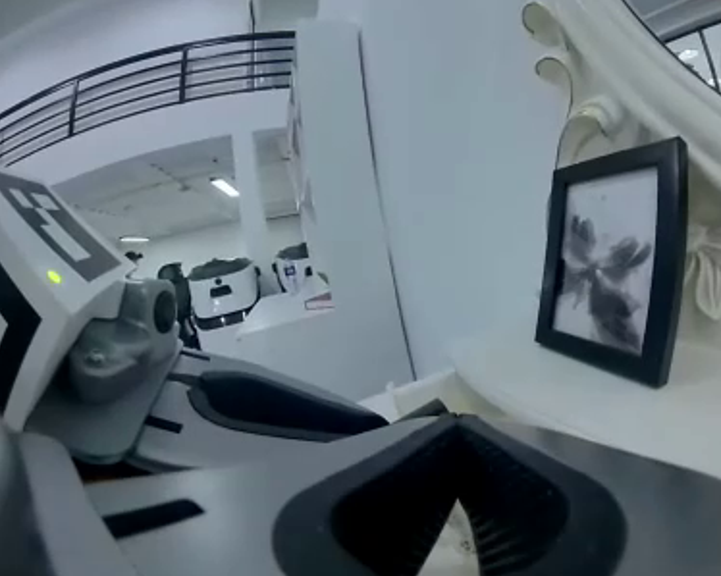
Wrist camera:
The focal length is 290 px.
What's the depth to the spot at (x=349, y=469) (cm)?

approximately 7.7 cm

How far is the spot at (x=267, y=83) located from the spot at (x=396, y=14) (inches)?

approximately 129.5 in

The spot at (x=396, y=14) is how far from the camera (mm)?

approximately 618 mm

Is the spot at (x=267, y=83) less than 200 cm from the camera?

nope

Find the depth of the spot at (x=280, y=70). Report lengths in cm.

approximately 315.6 cm

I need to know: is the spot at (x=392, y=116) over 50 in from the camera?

nope

